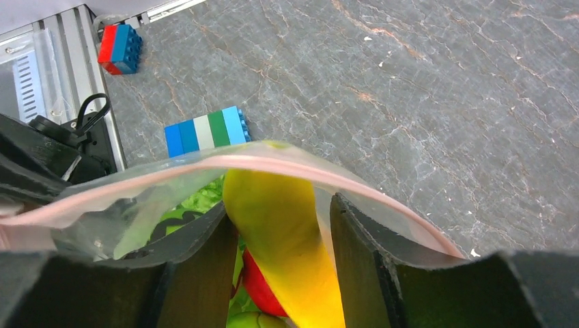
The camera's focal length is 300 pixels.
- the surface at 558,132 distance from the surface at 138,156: 542 mm
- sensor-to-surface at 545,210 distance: 340 mm
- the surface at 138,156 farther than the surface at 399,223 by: 53 mm
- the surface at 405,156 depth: 370 mm
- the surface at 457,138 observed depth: 373 mm
